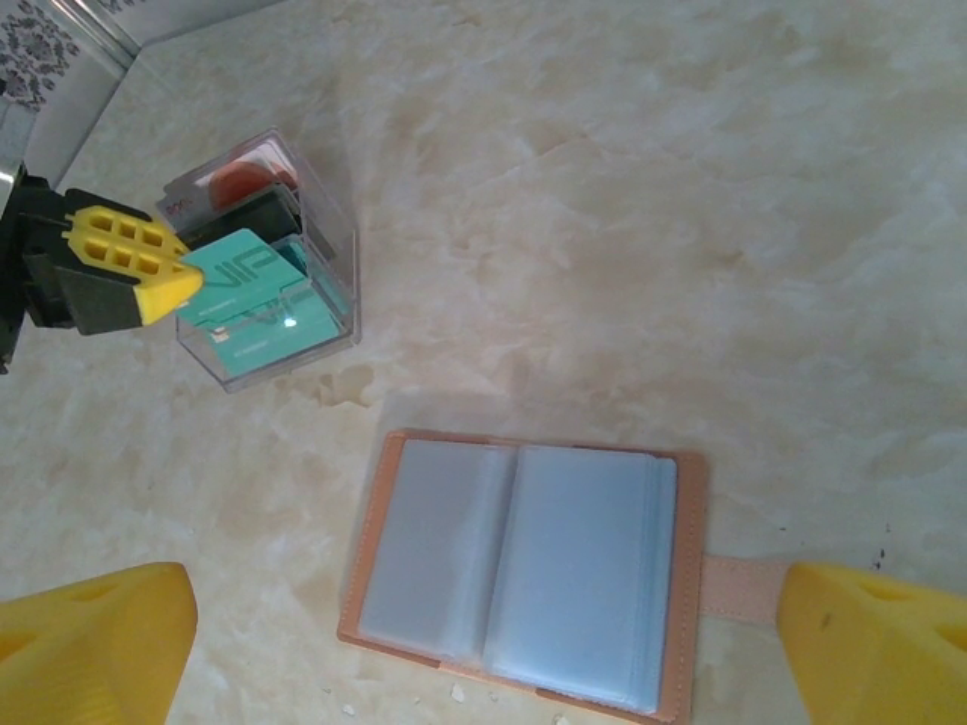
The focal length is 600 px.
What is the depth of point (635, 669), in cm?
22.0
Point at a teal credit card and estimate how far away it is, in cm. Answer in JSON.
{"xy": [260, 310], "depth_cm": 36.0}
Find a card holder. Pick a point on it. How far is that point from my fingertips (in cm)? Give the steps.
Where the fingertips would meet: at (487, 593), depth ≈ 9.3 cm
Card holder: at (515, 574), depth ≈ 25.2 cm
Forward = object depth - fingertip depth = 25.2 - 9.3 = 15.9 cm
Right of the fingertips ≈ 1.3 cm
Down from the fingertips ≈ 5.2 cm
Straight-line distance = √(forward² + right² + down²) = √(15.9² + 1.3² + 5.2²) = 16.8 cm
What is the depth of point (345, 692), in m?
0.270
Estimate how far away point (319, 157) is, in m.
0.467
